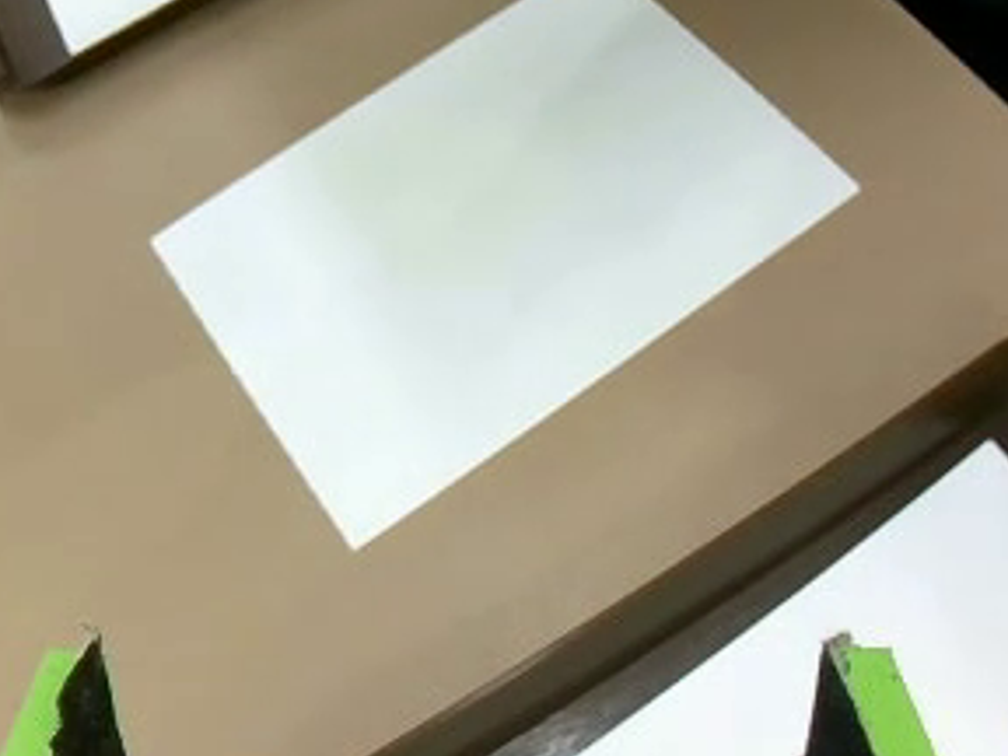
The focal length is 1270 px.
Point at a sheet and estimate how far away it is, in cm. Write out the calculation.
Pixel: (519, 211)
Edges: (254, 395), (724, 66)
Size in the image = √((724 − 254)² + (395 − 66)²) = 574 px
Physical size ≈ 29.2 cm
Distance = focal length × physical size / size in the image = 1270 × 29.2 / 574 = 64.6 cm
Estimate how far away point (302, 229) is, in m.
0.638
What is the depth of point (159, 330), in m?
0.623
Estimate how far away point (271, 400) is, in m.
0.594
